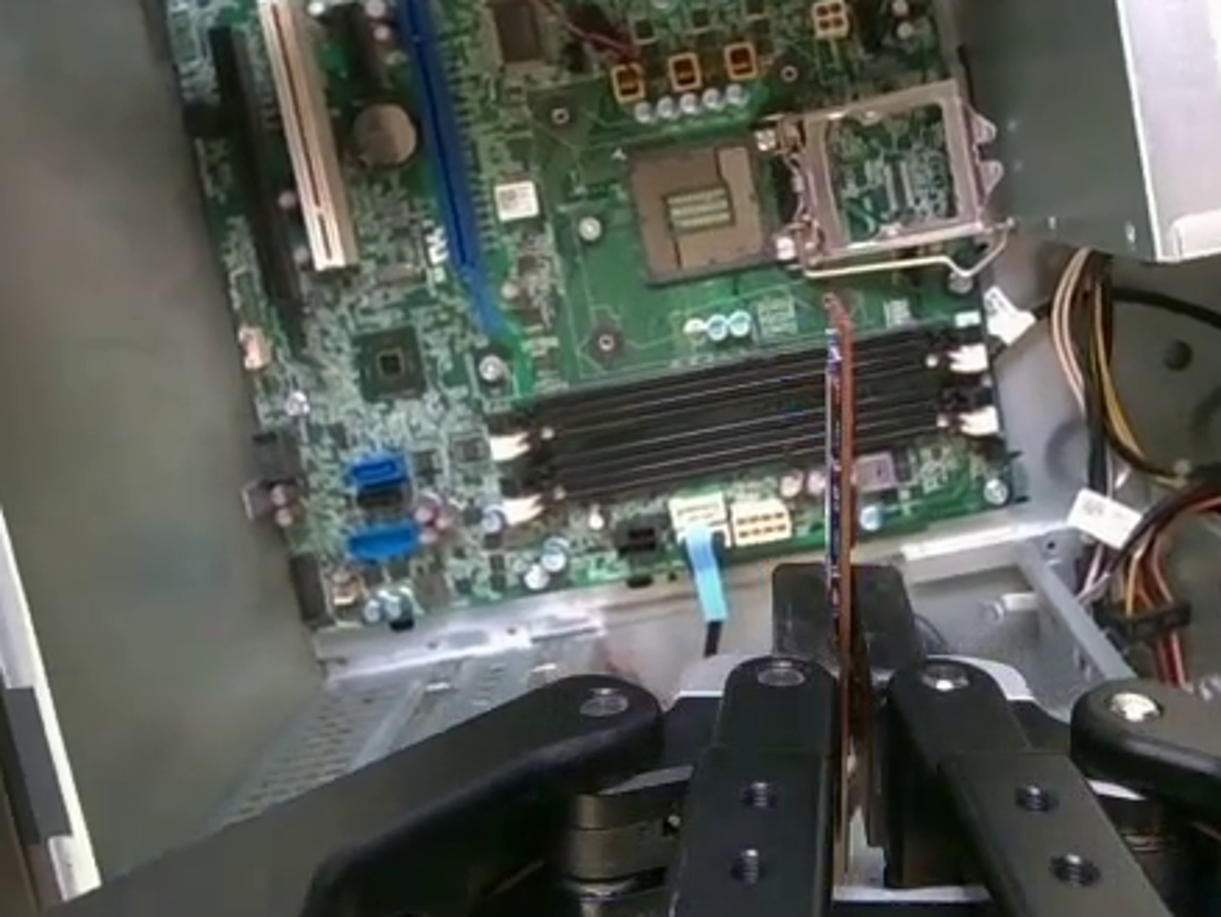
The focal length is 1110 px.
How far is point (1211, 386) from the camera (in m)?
0.376
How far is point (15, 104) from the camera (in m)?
0.278
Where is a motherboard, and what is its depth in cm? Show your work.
Location: (550, 163)
Opposite edges: (226, 275), (984, 142)
Apparent size = √((984 − 226)² + (275 − 142)²) = 770 px
Actual size ≈ 24.6 cm
Distance from the camera = focal length × actual size ÷ apparent size = 1110 × 24.6 ÷ 770 = 35.5 cm
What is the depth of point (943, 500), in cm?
37.0
